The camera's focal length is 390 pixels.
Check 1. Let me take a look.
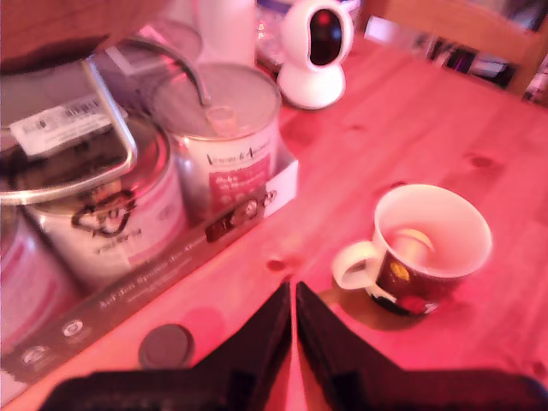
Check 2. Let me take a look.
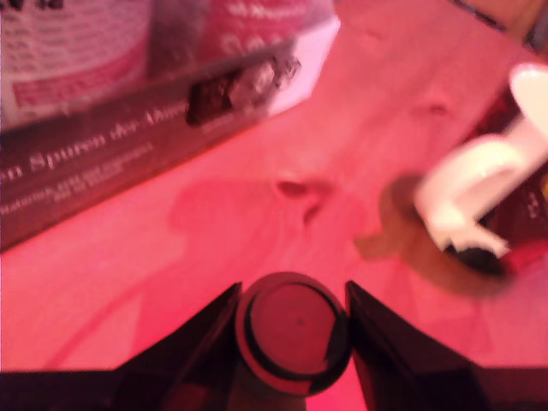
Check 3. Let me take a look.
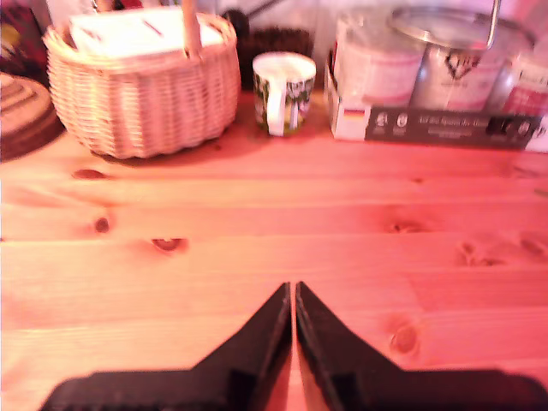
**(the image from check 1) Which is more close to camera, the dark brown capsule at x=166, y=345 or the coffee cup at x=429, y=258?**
The dark brown capsule.

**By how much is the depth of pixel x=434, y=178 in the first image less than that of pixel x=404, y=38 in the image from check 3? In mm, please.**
71 mm.

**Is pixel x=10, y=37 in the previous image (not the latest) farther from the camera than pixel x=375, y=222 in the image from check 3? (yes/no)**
No.

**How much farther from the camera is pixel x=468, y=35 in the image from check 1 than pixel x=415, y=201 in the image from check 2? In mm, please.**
464 mm.

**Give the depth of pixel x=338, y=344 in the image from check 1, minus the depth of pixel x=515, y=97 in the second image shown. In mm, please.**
-76 mm.

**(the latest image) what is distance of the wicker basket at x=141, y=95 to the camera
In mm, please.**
Roughly 406 mm.

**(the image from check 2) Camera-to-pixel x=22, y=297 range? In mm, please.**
Roughly 131 mm.

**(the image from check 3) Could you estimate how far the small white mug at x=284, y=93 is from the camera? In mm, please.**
Roughly 479 mm.

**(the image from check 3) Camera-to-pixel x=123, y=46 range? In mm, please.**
Roughly 446 mm.

